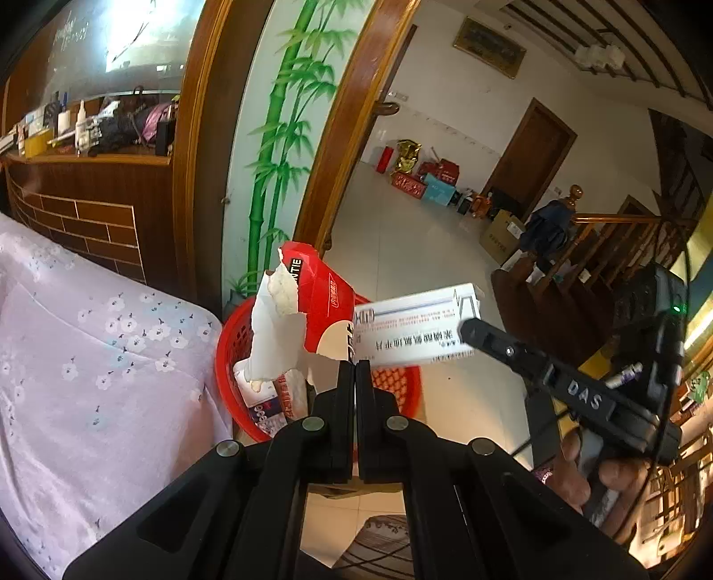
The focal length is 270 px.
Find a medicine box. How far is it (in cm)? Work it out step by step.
Pixel: (415, 330)
Edges: (412, 294), (424, 363)
Apparent size = sqrt((424 - 412)^2 + (363 - 294)^2) = 70 px
Actual size ≈ 3.6 cm
Depth = focal length * actual size / apparent size = 270 * 3.6 / 70 = 13.9 cm
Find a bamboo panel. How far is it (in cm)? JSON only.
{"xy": [268, 147], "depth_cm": 47.0}
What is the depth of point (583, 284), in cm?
203.2
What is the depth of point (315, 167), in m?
0.362
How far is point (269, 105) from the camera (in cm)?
40.9
